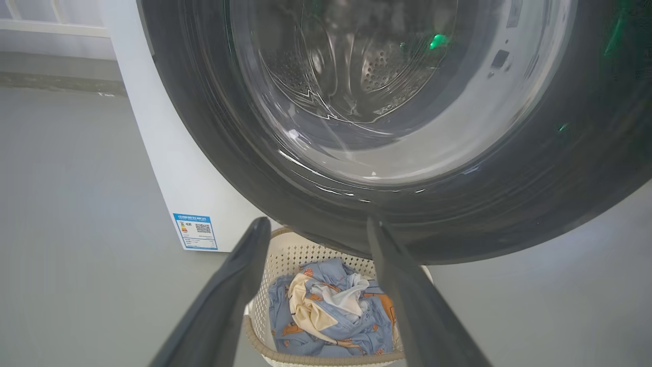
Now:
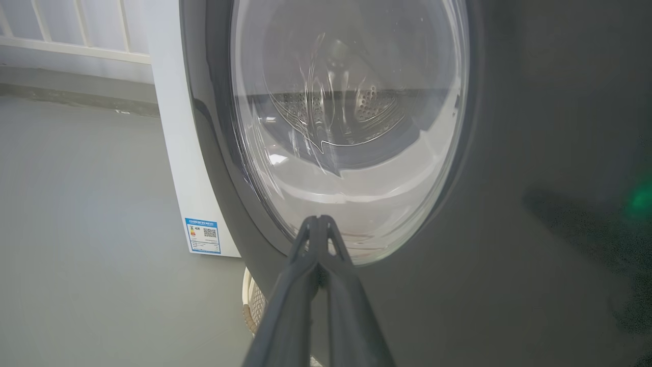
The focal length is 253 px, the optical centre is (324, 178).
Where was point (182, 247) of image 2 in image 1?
[175, 244]
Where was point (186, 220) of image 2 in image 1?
[175, 216]
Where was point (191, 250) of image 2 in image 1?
[185, 247]
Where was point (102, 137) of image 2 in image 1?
[84, 124]
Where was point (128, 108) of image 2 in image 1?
[111, 90]
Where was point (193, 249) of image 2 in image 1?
[187, 246]
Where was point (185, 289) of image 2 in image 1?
[180, 292]
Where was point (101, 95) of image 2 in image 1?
[80, 77]
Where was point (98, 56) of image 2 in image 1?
[74, 33]
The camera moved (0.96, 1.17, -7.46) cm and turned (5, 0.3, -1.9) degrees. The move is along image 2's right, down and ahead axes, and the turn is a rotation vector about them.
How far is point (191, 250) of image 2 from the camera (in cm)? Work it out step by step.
In image 1: (185, 247)
Lens distortion: small
Corrected for the turn = (185, 247) rotated by (-5, -0.3, 1.9) degrees = (177, 267)
Shift in y = 267 - 250 = 17 px
Pixels from centre = 267 - 178 = 89 px
Depth = (focal length · move down - pixels from centre · move ahead) / shift = (253 · 1.17 - 89 · (-7.46)) / 17 = (296.01 - (-663.94)) / 17 = 959.95 / 17 = 56.5 cm
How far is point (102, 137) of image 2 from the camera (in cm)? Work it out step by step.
In image 1: (84, 124)
Lens distortion: too large to triangulate
Estimated depth ≈ 92.5 cm
